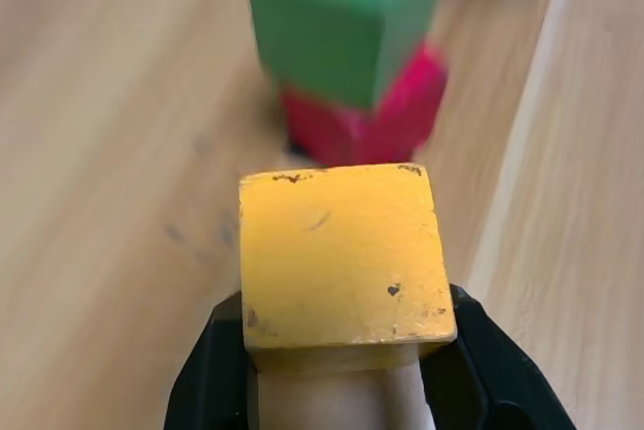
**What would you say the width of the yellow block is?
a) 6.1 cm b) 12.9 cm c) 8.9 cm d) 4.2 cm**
d

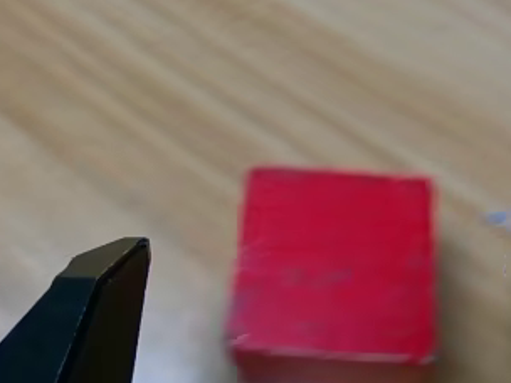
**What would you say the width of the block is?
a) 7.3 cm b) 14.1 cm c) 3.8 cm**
c

